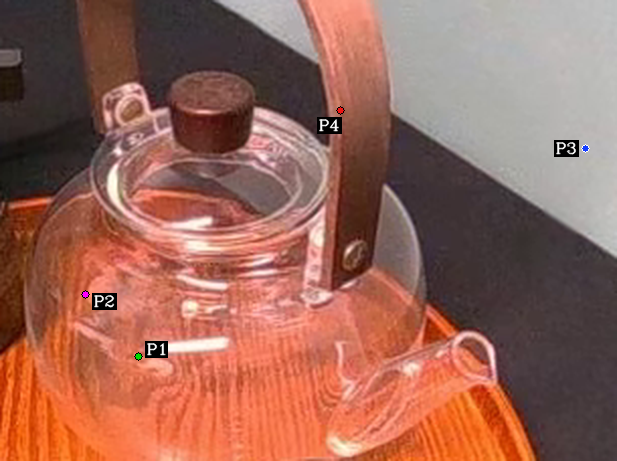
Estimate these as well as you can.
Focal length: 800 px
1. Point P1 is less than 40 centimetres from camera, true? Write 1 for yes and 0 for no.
1
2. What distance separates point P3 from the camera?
40.1 centimetres
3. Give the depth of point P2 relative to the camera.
24.8 centimetres
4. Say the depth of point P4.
19.6 centimetres
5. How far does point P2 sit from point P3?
26.3 centimetres
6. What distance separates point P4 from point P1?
9.8 centimetres
